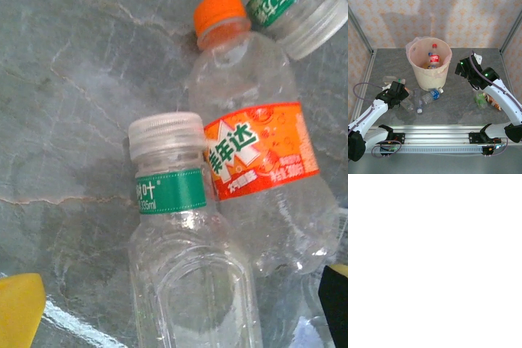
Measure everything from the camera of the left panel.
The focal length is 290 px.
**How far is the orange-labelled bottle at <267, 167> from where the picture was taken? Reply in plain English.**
The camera is separated from the orange-labelled bottle at <267, 167> by 5.3 inches.

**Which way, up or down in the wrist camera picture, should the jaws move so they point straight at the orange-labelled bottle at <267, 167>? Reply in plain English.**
In the camera picture, the jaws need to travel toward the orange-labelled bottle at <267, 167> by going up.

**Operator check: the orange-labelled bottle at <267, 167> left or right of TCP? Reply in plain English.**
For alignment with the orange-labelled bottle at <267, 167>, the direction of travel is right.

